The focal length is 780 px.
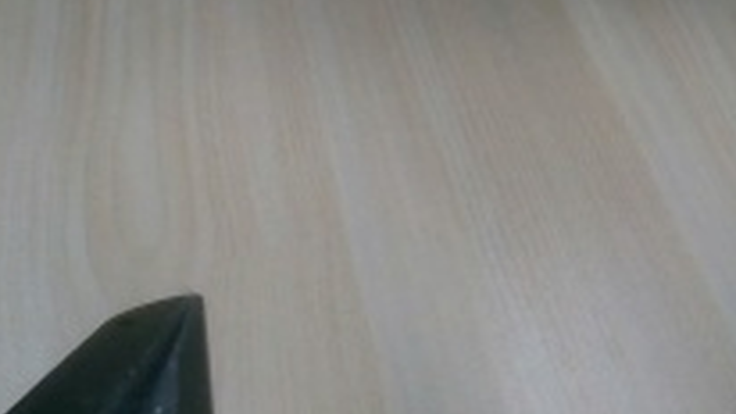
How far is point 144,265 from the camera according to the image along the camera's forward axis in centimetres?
18.3

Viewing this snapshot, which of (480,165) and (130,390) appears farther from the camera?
(480,165)

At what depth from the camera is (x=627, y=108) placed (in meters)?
0.213

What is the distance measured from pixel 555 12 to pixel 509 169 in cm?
6.5

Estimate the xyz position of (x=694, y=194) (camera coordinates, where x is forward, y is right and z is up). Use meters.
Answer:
(0.195, 0.084, 0.003)

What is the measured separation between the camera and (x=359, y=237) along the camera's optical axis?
0.187 meters

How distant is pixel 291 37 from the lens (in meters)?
0.231

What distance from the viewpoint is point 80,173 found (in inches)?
7.89

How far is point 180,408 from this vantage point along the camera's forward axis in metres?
0.085

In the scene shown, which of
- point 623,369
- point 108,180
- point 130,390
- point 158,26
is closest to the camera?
point 130,390

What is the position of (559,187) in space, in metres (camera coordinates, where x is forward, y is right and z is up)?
(0.196, 0.049, 0.005)

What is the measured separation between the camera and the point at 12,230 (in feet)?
0.623

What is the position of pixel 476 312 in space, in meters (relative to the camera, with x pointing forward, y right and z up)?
(0.174, 0.025, -0.024)

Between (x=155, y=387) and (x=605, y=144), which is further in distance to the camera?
(x=605, y=144)

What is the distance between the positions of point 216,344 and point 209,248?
2.6 cm

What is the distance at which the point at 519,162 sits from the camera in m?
0.202

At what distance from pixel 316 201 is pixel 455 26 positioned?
76mm

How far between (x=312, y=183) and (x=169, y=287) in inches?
1.71

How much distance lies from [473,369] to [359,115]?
0.079m

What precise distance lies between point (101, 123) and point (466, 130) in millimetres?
95

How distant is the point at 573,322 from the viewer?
17.3cm

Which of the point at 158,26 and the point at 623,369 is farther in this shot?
the point at 158,26

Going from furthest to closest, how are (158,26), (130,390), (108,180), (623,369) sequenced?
(158,26) → (108,180) → (623,369) → (130,390)
